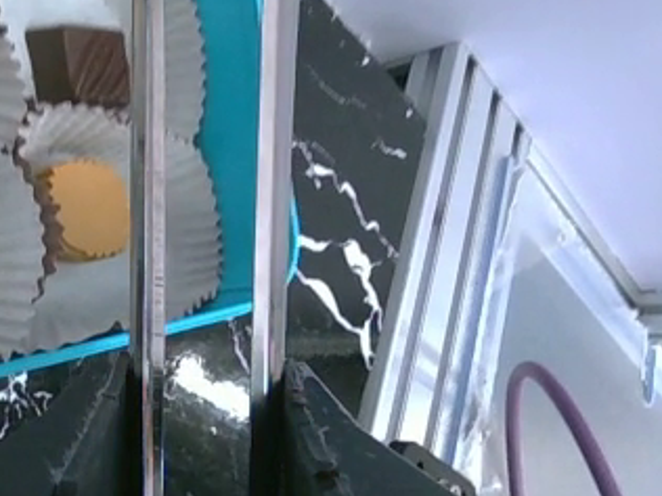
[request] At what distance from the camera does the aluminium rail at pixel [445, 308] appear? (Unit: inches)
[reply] 16 in
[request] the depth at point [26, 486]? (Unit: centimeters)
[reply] 8 cm
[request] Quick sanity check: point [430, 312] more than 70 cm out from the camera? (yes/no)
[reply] no
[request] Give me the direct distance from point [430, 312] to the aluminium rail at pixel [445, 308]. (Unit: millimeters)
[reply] 14 mm
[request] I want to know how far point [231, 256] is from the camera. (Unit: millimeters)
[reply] 249 mm
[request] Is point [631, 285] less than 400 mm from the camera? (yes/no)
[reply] no
